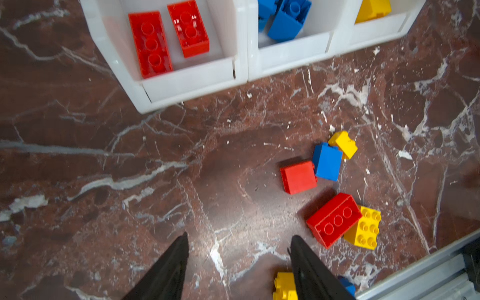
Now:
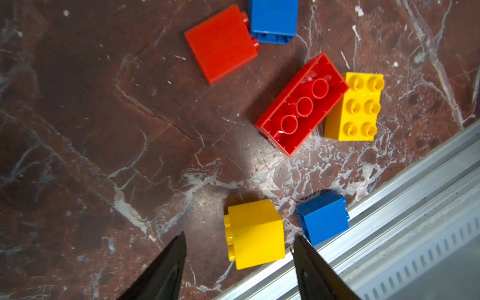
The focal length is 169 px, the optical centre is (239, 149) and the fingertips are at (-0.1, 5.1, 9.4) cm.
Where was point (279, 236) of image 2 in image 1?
out of view
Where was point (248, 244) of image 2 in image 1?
out of view
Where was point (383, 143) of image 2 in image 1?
[379, 251]
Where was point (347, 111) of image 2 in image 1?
[360, 228]
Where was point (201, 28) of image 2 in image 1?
[293, 168]
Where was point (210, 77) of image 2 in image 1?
[291, 192]
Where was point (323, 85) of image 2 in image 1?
[348, 211]
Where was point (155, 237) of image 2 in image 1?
[226, 283]
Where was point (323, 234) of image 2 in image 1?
out of view
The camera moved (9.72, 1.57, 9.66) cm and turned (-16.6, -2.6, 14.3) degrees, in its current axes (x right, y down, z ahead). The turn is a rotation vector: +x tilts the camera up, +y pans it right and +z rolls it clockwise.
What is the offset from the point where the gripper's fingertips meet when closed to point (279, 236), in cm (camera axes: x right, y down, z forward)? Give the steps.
Match in image 1: out of view, so can't triangulate
Depth ≈ 12.6 cm
Right of the camera ≈ 3.0 cm
Down from the camera ≈ 6.1 cm
Offset = (right, down, depth) − fingertips = (3.0, 6.1, 12.6) − (-0.1, 5.1, 9.4) = (3.1, 1.0, 3.2) cm
Between the fingers? no
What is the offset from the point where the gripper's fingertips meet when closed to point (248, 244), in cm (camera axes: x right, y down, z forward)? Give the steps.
Match in image 1: out of view, so can't triangulate
Depth ≈ 12.4 cm
Right of the camera ≈ 0.7 cm
Down from the camera ≈ 6.6 cm
Offset = (right, down, depth) − fingertips = (0.7, 6.6, 12.4) − (-0.1, 5.1, 9.4) = (0.8, 1.5, 3.0) cm
Between the fingers? no
